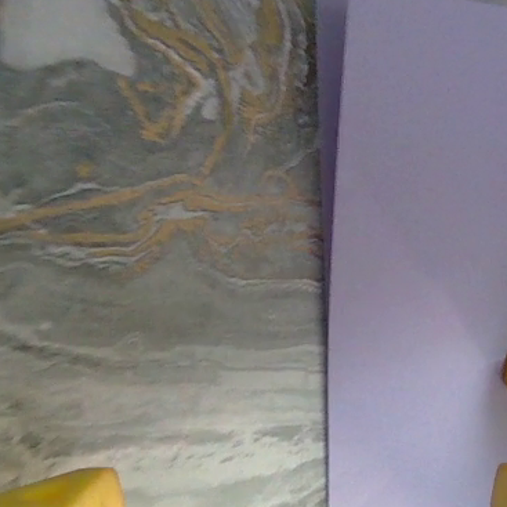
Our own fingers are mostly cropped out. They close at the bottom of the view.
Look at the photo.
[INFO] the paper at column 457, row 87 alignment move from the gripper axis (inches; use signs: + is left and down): -1.7, -2.3
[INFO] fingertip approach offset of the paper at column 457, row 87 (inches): 3.6
